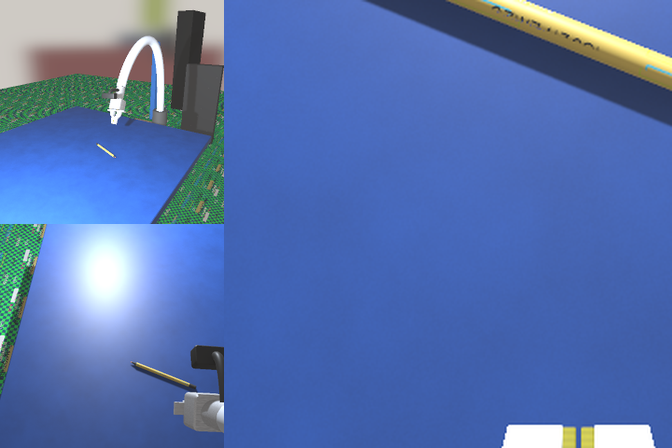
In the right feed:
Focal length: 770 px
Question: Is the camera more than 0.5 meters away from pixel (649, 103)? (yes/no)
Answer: no

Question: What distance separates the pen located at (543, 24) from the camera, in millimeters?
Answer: around 204 millimeters

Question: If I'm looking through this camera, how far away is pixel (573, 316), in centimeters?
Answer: around 19.7 centimeters

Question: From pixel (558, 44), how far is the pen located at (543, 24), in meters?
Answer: around 0.007 meters

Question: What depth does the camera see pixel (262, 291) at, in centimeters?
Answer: around 21.9 centimeters

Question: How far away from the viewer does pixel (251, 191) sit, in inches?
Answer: around 8.9 inches

